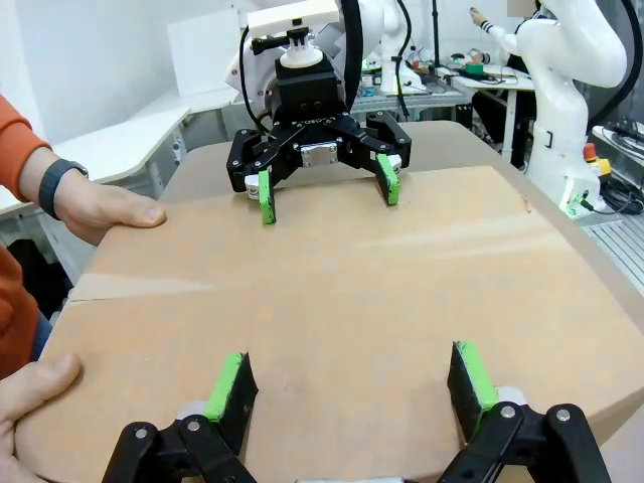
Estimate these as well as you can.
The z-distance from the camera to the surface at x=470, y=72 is 1.553 m.
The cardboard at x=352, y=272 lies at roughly 0.211 m from the camera.
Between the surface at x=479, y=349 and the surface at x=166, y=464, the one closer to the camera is the surface at x=166, y=464.
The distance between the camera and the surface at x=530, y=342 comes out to 0.146 m.
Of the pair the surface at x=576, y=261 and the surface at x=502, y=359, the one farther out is the surface at x=576, y=261.
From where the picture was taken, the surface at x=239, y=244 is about 0.246 m away.
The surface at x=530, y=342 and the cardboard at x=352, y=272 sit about 0.107 m from each other.
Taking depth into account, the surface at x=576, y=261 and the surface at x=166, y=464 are 0.234 m apart.
